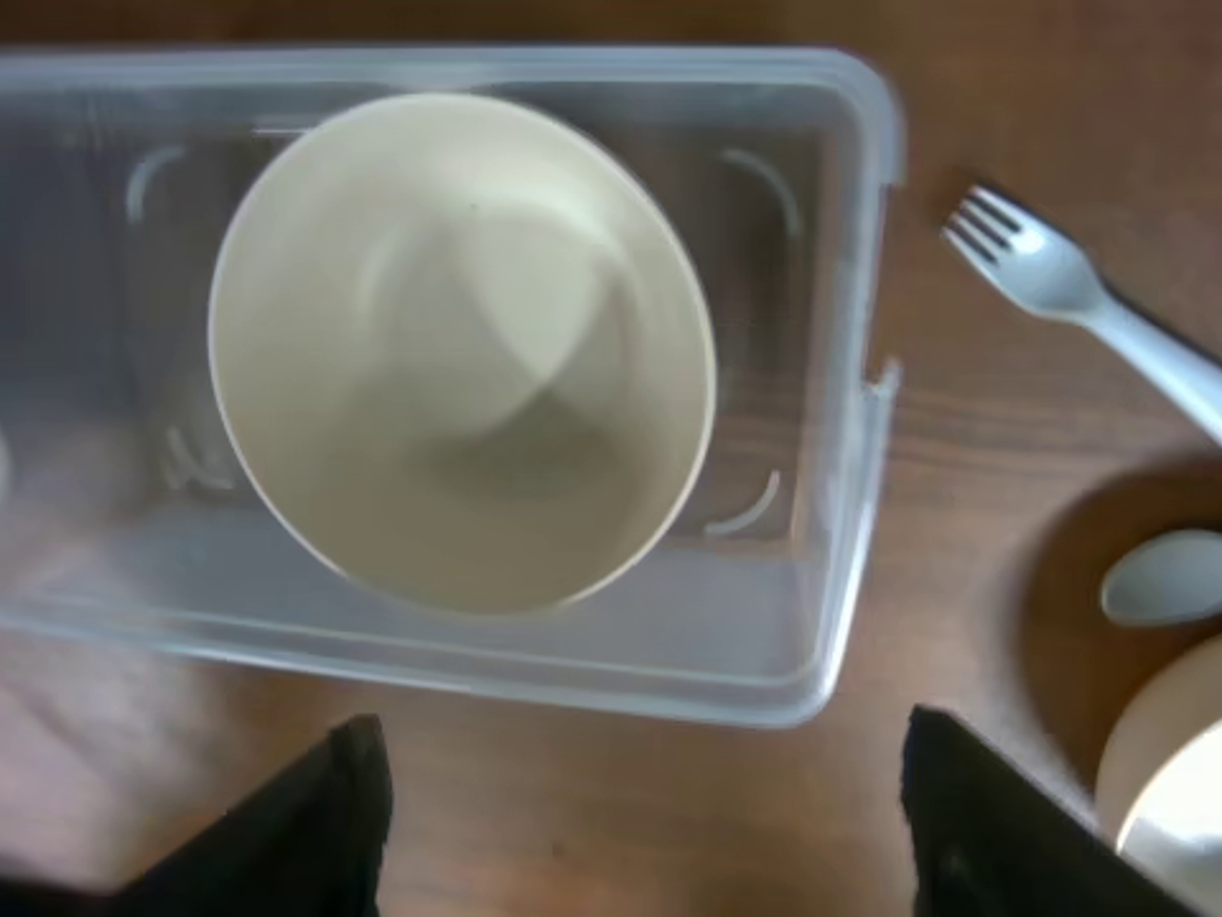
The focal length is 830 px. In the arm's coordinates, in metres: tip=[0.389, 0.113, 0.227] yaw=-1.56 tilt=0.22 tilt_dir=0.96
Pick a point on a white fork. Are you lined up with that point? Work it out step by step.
White fork: pixel (1017, 250)
Going straight down, the gripper lands at: (740, 366)
Error right in the image: about 0.092 m
Error up in the image: about 0.045 m
Image right, in the arm's axes = (cos(yaw), sin(yaw)) = (cos(-1.56), sin(-1.56)) = (0.011, -1.000)
Image up, in the arm's axes = (-sin(yaw), cos(yaw)) = (1.000, 0.011)
Move = error right * image right + error up * image up = 0.092 * (0.011, -1.000) + 0.045 * (1.000, 0.011) = (0.046, -0.092) m
Goal = tip + move = (0.389, 0.113) + (0.046, -0.092) = (0.435, 0.021) m
Length of the move = sqrt(0.046^2 + (-0.092)^2) = 0.103 m
Lined up (within 0.02 m)? 0.103 >= 0.02, so no
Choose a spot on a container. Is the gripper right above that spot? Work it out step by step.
Container: pixel (36, 177)
Going straight down, the gripper lands at: (740, 366)
Error right in the image: about -0.268 m
Error up in the image: about 0.071 m
Image right, in the arm's axes = (cos(yaw), sin(yaw)) = (cos(-1.56), sin(-1.56)) = (0.011, -1.000)
Image up, in the arm's axes = (-sin(yaw), cos(yaw)) = (1.000, 0.011)
Move = error right * image right + error up * image up = -0.268 * (0.011, -1.000) + 0.071 * (1.000, 0.011) = (0.068, 0.269) m
Goal = tip + move = (0.389, 0.113) + (0.068, 0.269) = (0.457, 0.382) m
Length of the move = sqrt(0.068^2 + 0.269^2) = 0.277 m
Lined up (within 0.02 m)? 0.277 >= 0.02, so no
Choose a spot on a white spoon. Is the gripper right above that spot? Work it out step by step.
White spoon: pixel (1190, 571)
Going straight down, the gripper lands at: (740, 366)
Error right in the image: about 0.168 m
Error up in the image: about -0.070 m
Image right, in the arm's axes = (cos(yaw), sin(yaw)) = (cos(-1.56), sin(-1.56)) = (0.011, -1.000)
Image up, in the arm's axes = (-sin(yaw), cos(yaw)) = (1.000, 0.011)
Move = error right * image right + error up * image up = 0.168 * (0.011, -1.000) + (-0.070) * (1.000, 0.011) = (-0.068, -0.169) m
Goal = tip + move = (0.389, 0.113) + (-0.068, -0.169) = (0.321, -0.056) m
Length of the move = sqrt((-0.068)^2 + (-0.169)^2) = 0.182 m
Lined up (within 0.02 m)? 0.182 >= 0.02, so no
